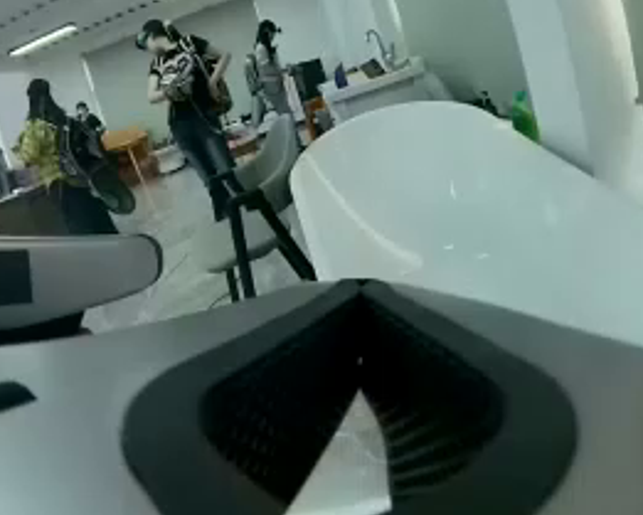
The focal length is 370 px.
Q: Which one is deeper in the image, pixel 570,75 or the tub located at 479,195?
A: the tub located at 479,195
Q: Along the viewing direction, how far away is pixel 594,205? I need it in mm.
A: 624 millimetres
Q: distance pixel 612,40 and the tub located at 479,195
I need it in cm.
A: 65.1 centimetres
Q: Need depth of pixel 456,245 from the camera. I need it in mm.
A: 1240 millimetres
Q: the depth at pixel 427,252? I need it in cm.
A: 128.8 centimetres
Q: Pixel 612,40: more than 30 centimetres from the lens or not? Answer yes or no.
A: yes
